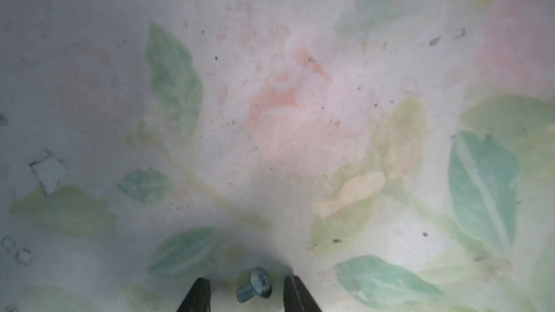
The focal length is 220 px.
How far would the fingers have to move in a straight line to touch the screw? [millimeters] Just the number.
Answer: 6
